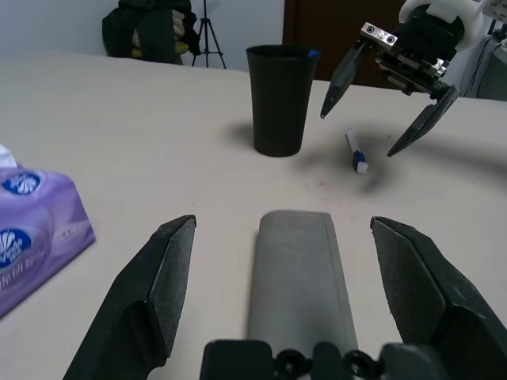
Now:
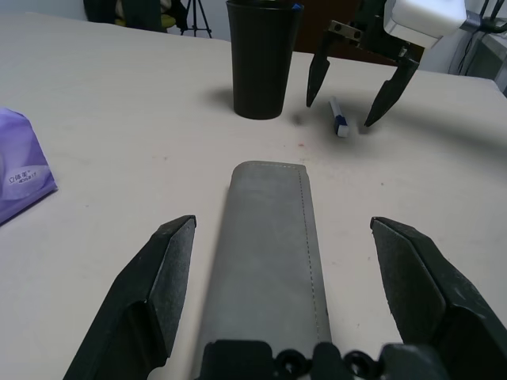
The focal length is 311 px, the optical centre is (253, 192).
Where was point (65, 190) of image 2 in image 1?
[103, 240]
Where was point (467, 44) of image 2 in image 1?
[479, 57]
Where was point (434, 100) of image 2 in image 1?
[450, 128]
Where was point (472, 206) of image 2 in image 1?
[497, 246]
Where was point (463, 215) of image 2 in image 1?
[488, 257]
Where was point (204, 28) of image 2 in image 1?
[216, 51]
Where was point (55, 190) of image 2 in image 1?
[94, 240]
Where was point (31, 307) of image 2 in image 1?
hidden
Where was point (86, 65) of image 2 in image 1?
[111, 105]
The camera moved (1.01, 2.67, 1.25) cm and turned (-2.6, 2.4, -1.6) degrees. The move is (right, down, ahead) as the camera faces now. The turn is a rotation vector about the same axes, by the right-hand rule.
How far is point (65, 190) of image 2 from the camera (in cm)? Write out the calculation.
In image 1: (103, 240)
Lens distortion: small
Without the rotation = (103, 240) rotated by (2.6, -2.4, 1.6) degrees = (86, 222)
Shift in y = 222 − 190 = 32 px
Pixels from centre = 222 − 192 = 30 px
Depth = (focal length × move down − pixels from centre × move ahead) / shift = (311 × 2.67 − 30 × 1.25) / 32 = (830.37 − 37.5) / 32 = 792.87 / 32 = 24.8 cm
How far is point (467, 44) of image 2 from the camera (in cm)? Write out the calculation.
In image 1: (479, 57)
Lens distortion: small
Without the rotation = (479, 57) rotated by (2.6, -2.4, 1.6) degrees = (468, 50)
Shift in y = 50 − 44 = 6 px, too small to triangulate
Depth by eye ≈ 157.5 cm
